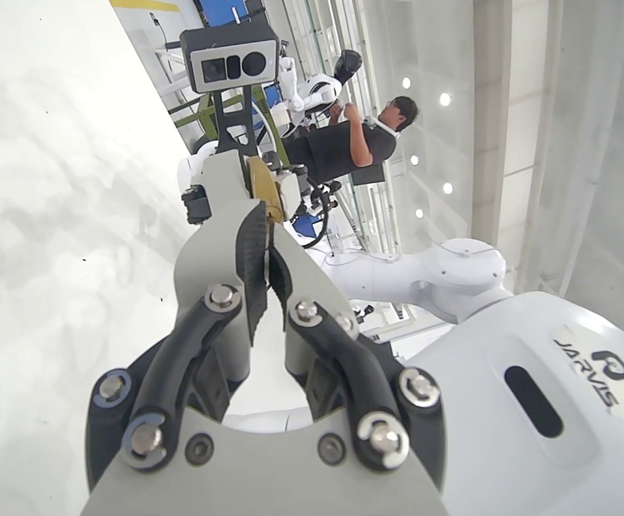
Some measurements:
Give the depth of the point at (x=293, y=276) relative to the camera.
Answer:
0.3 feet.
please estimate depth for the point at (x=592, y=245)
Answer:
11.4 feet.
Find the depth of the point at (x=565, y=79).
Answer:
10.5 feet.
